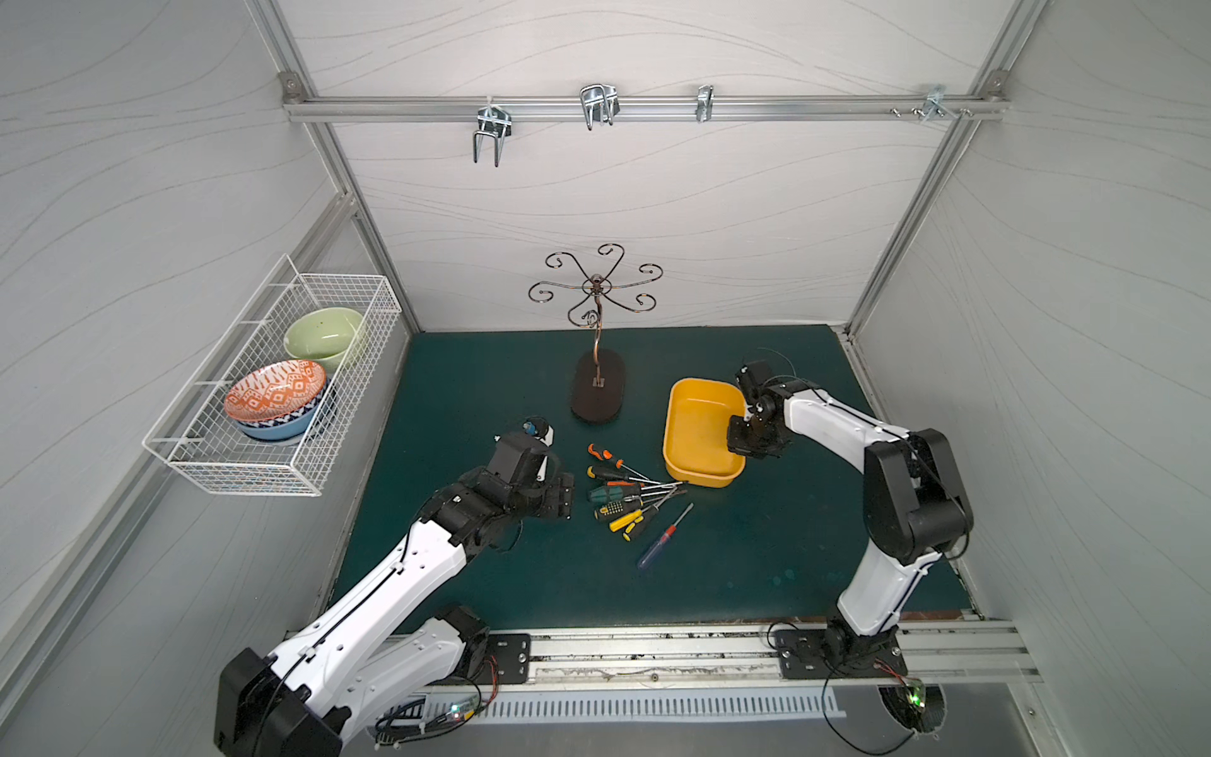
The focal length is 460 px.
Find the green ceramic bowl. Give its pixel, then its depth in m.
(325, 335), 0.750 m
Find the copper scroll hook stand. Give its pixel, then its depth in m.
(586, 312), 0.798 m
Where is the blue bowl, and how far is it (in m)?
(293, 425), 0.583 m
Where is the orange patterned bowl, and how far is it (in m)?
(289, 385), 0.657 m
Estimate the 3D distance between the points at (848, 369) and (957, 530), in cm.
71.9
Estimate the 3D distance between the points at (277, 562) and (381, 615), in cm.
46.6
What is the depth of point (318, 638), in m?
0.422
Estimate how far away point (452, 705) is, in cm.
70.4
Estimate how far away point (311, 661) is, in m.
0.411
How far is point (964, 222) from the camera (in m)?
0.887
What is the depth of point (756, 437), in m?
0.819
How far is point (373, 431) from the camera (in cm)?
104.6
